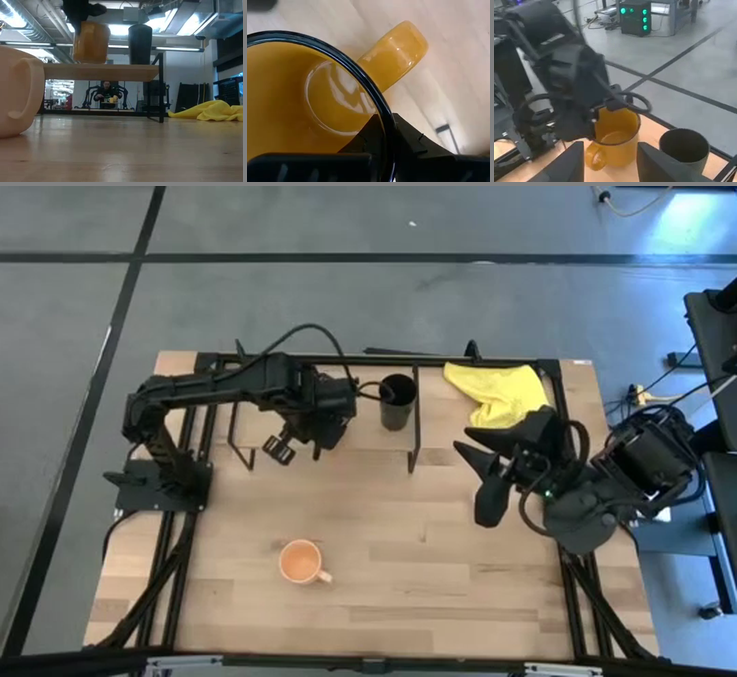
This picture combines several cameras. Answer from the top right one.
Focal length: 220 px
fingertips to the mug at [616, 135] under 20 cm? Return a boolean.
false

